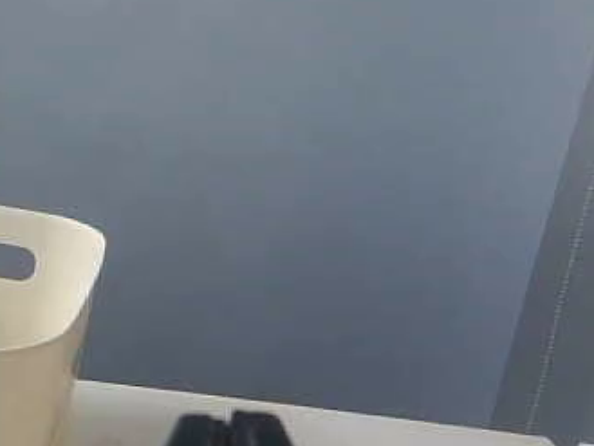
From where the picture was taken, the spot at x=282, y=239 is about one thousand eighteen millimetres away.
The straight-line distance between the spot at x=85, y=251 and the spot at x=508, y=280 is six hundred twelve millimetres.
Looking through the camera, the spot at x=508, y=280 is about one thousand sixty-two millimetres away.
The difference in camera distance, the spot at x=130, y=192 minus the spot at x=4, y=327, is three hundred fifty-seven millimetres.
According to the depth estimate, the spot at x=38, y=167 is nine hundred sixty-four millimetres from the camera.
